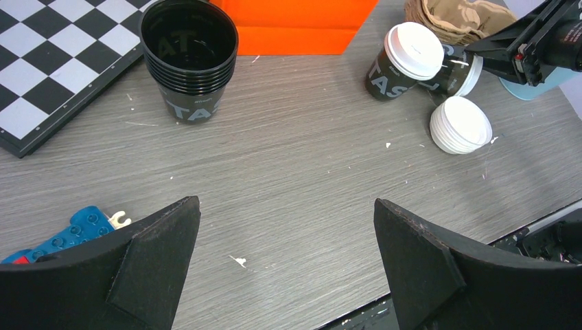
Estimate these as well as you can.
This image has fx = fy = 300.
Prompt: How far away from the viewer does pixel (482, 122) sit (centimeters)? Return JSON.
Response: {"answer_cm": 47.7}

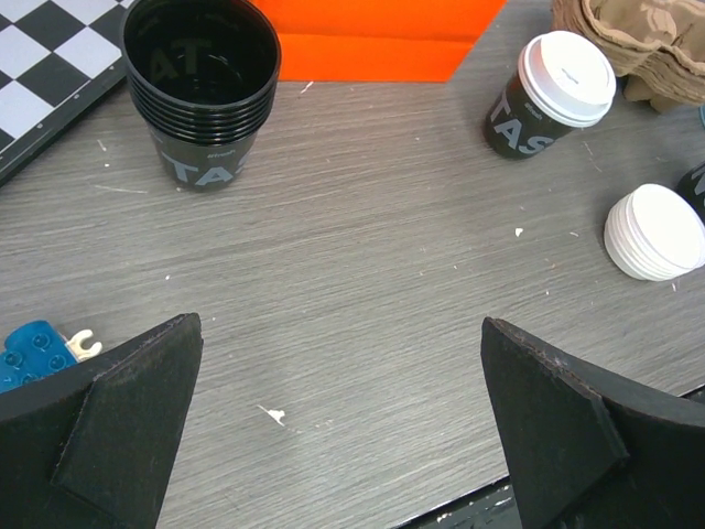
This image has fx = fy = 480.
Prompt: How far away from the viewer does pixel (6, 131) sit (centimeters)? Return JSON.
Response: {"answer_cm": 32.9}

